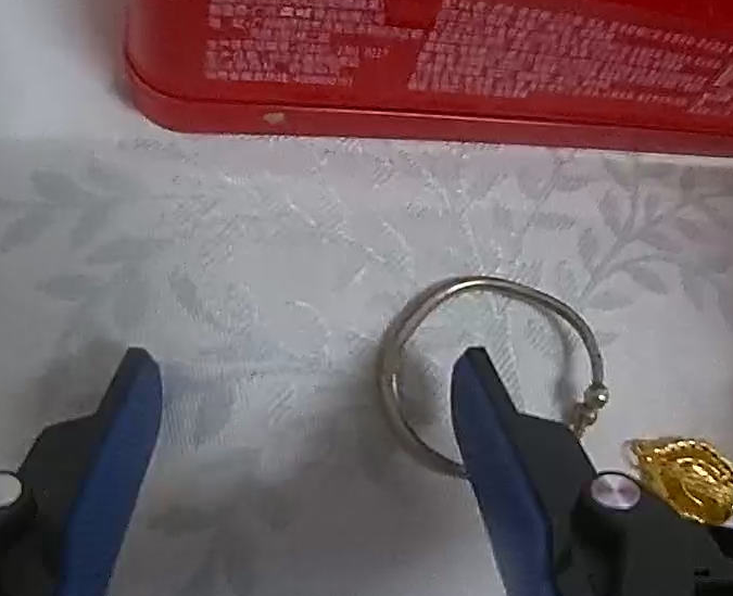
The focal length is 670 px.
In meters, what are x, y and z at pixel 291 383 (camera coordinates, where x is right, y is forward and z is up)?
(-0.015, 0.132, -0.017)

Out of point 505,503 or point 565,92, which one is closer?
point 505,503

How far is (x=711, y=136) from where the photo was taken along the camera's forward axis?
0.580ft

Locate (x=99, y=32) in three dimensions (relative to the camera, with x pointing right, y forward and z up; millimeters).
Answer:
(-68, 152, 67)

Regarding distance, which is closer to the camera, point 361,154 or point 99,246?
point 99,246

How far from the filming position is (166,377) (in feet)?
0.415

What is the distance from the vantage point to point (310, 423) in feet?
0.427

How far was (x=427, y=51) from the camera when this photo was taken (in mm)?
131

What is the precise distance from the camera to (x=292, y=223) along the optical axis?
5.72 inches

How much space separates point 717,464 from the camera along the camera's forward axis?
141 mm

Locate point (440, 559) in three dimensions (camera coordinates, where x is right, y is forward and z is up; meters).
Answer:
(0.015, 0.126, -0.053)

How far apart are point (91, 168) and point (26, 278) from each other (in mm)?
30

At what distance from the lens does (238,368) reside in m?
0.131

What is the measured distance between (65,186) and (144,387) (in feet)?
0.171

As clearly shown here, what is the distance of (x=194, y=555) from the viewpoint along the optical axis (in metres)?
0.116

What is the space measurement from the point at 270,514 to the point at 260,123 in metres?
0.085

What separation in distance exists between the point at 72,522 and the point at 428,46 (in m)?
0.109

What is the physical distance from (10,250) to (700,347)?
0.168 meters

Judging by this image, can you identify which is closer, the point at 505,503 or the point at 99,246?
the point at 505,503

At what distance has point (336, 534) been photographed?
12.4 cm

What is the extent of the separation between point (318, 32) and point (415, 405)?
78 mm

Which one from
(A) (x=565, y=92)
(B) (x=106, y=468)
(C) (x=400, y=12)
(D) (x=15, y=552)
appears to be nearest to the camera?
(D) (x=15, y=552)

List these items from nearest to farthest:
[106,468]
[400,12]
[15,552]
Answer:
[15,552] → [106,468] → [400,12]
